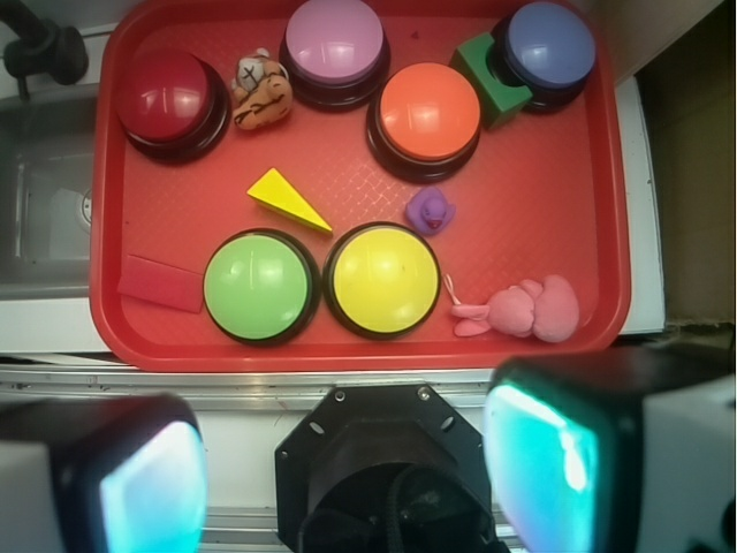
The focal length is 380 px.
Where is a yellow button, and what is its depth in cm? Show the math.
Position in the image: (382, 278)
Edges: (329, 254), (434, 307)
Apparent size = sqrt((434 - 329)^2 + (307 - 254)^2) = 118 px
Physical size ≈ 8.1 cm
Distance from the camera = focal length * physical size / apparent size = 380 * 8.1 / 118 = 26.1 cm
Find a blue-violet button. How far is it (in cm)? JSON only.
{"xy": [544, 44], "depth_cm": 26.0}
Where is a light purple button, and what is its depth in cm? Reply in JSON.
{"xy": [335, 38], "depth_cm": 26.4}
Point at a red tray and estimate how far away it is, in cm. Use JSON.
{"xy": [553, 186], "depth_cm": 29.7}
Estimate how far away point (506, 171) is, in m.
0.296
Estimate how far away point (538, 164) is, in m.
0.297
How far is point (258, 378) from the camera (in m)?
0.281
